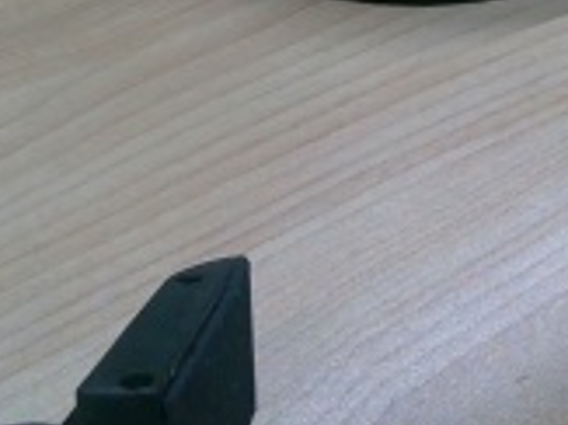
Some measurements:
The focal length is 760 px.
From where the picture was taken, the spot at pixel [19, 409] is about 137 mm away.
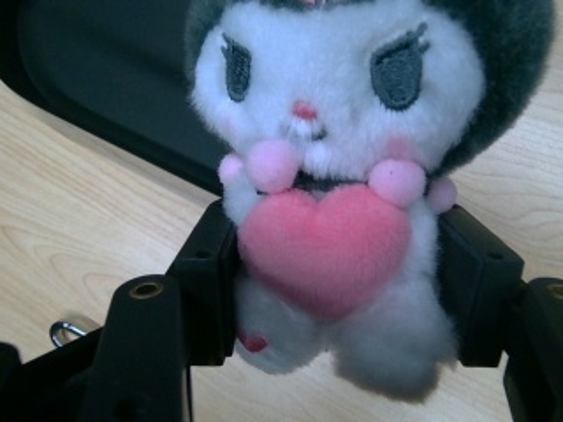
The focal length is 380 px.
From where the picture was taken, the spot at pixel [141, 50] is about 252 mm away.
